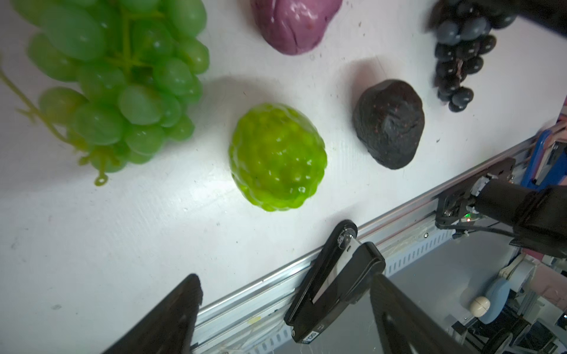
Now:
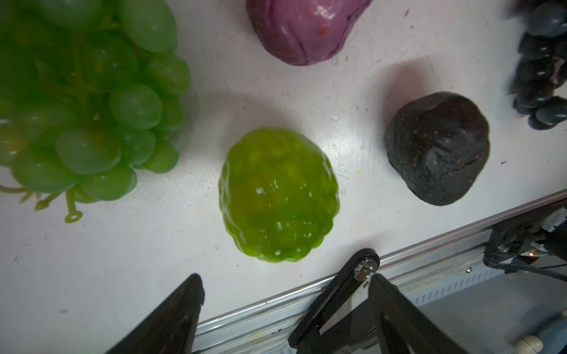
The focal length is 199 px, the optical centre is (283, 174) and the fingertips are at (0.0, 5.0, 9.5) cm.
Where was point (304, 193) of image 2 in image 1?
[303, 143]
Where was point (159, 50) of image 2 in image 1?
[191, 34]
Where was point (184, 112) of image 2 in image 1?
[199, 91]
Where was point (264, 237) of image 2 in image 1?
[276, 180]
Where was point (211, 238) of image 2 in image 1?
[214, 214]
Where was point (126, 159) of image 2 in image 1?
[163, 119]
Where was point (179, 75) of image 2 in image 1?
[202, 57]
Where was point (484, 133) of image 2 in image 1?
[419, 105]
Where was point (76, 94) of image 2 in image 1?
[122, 65]
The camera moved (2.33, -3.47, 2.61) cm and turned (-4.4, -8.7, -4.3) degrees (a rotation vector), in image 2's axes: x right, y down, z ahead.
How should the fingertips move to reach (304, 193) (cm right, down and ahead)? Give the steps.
Same point in image 1: (303, 143)
Lens distortion: small
Corrected for the turn = (303, 143) rotated by (4.4, 8.7, 4.3) degrees = (338, 129)
Parallax in y = 129 - 193 = -64 px
Pixels from centre = 129 - 174 = -45 px
Depth = (focal length * move down - pixels from centre * move ahead) / parallax = (199 * (-3.47) - (-45) * 2.61) / (-64) = (-690.53 - (-117.45)) / (-64) = -573.08 / (-64) = 9.0 cm
Right of the camera = (x - centre x) * depth / focal length = (304 - 283) * 9.0 / 199 = 0.9 cm
Down from the camera = (y - centre y) * depth / focal length = (193 - 174) * 9.0 / 199 = 0.9 cm
From the fingertips = (right, down, depth) - fingertips = (0.9, 0.9, 9.0) - (0.0, 5.0, 9.5) = (0.9, -4.1, -0.5) cm
Is that point where the fingertips would close? no
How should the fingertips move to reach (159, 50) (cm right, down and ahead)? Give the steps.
Same point in image 1: (191, 34)
Lens distortion: small
Corrected for the turn = (191, 34) rotated by (4.4, 8.7, 4.3) degrees = (232, 13)
Parallax in x = 232 - 159 = 73 px
Pixels from centre = 232 - 283 = -51 px
Depth = (focal length * move right - pixels from centre * move ahead) / parallax = (199 * 2.33 - (-51) * 2.61) / 73 = (463.67 - (-133.11)) / 73 = 596.78 / 73 = 8.2 cm
Right of the camera ~ -5.2 cm
Down from the camera ~ -4.8 cm
From the fingertips = (right, down, depth) - fingertips = (-5.2, -4.8, 8.2) - (0.0, 5.0, 9.5) = (-5.2, -9.8, -1.3) cm
Is that point where the fingertips would close? no
